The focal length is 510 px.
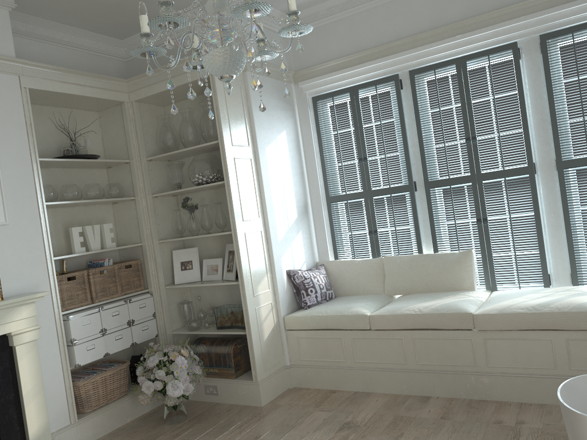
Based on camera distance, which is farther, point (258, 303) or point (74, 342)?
point (258, 303)

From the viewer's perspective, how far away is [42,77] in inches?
147

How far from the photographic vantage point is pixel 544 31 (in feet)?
12.6

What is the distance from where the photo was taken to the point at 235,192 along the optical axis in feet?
13.1

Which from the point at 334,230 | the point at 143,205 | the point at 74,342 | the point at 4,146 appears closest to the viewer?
the point at 4,146

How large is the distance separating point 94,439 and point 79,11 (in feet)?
11.0

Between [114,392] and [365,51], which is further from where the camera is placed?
[365,51]

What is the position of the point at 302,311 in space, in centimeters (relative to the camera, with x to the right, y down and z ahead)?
(8, 78, 430)

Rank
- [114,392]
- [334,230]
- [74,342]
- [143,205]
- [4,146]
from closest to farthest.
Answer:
[4,146] < [74,342] < [114,392] < [143,205] < [334,230]

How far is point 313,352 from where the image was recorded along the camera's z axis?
4211 mm

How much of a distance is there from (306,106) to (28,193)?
257cm

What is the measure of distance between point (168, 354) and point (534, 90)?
3.45 meters

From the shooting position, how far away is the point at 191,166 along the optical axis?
13.9 ft

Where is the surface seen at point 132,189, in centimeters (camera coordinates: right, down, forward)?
(-142, -27, 448)

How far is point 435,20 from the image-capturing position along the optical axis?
4.23 m

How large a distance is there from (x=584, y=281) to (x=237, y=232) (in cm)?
266

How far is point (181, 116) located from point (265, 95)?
0.81 m

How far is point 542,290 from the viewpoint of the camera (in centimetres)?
375

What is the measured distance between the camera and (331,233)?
4868 mm

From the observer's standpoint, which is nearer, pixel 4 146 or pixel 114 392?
pixel 4 146

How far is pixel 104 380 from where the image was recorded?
394 centimetres

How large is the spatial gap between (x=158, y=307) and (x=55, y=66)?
2.11m

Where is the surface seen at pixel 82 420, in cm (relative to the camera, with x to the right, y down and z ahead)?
(-154, 146, 371)
